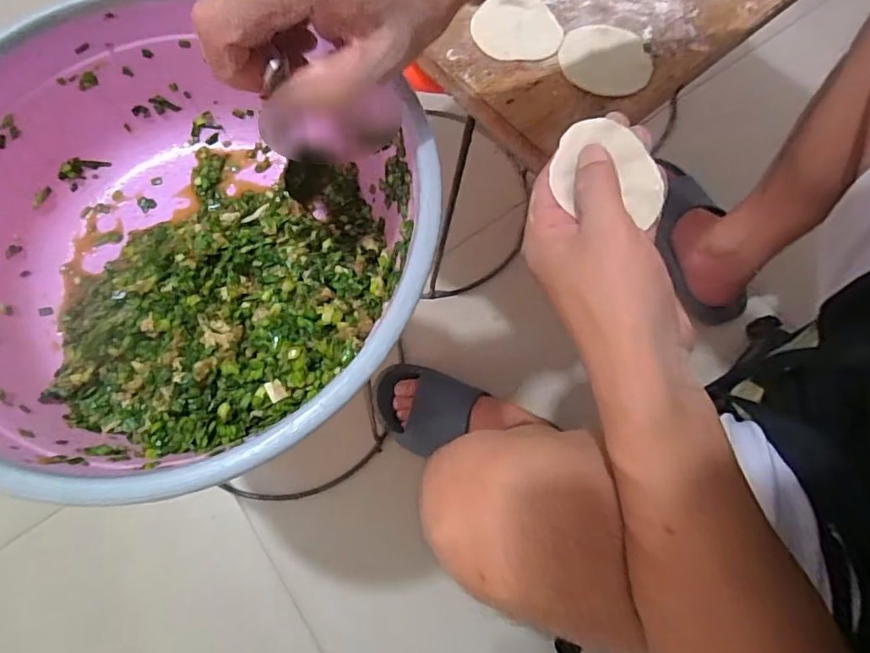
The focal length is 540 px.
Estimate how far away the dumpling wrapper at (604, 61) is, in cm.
39.3
